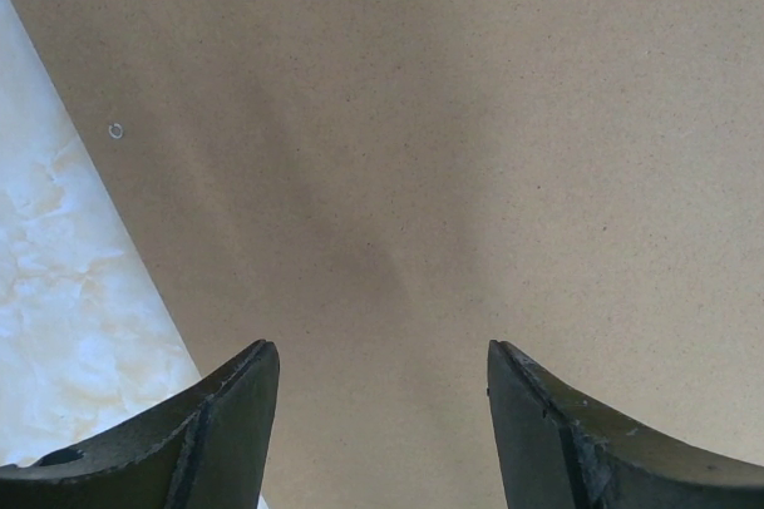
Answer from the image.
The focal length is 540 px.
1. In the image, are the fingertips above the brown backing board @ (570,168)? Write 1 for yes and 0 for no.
0
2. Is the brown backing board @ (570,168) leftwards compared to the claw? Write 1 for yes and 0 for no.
0
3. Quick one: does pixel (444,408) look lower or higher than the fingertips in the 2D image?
lower
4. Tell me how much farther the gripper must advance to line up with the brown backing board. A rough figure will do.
63 millimetres
